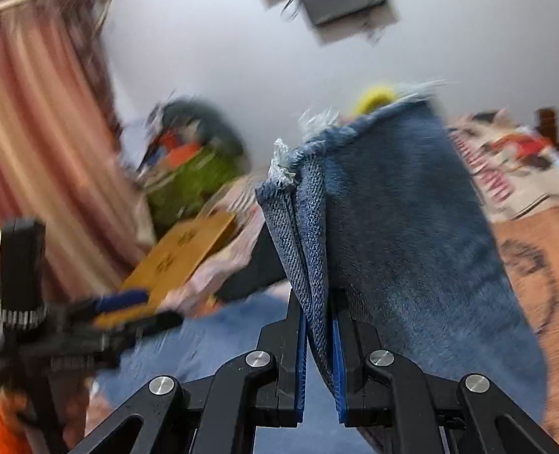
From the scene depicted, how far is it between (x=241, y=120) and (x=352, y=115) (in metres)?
0.71

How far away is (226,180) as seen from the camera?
1.92 m

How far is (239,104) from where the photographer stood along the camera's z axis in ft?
5.88

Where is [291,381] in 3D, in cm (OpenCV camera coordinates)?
(0.2, 4.0, 7.4)

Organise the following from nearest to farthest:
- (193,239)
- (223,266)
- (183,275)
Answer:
(223,266)
(183,275)
(193,239)

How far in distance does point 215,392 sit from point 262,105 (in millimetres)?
1837

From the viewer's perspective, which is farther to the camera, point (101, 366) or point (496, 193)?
point (496, 193)

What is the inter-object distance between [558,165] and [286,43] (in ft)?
4.74

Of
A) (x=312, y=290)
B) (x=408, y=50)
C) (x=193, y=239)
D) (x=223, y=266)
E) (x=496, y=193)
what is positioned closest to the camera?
(x=312, y=290)

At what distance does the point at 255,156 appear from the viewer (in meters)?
1.98

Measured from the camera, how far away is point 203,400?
69 mm

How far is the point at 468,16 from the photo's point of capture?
968mm

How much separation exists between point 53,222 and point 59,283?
0.35 m

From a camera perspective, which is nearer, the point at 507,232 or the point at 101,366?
the point at 101,366

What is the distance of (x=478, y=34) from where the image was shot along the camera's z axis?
3.278 ft

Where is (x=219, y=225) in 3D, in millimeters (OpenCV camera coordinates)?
(-209, -5, 1055)

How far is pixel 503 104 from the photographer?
3.747 ft

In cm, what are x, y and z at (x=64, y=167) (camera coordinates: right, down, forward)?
(-134.0, -36.0, 154.5)

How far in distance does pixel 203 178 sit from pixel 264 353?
1.75 metres

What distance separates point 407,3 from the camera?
1.06m

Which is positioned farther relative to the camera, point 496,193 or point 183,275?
point 183,275

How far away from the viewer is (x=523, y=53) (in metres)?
0.93
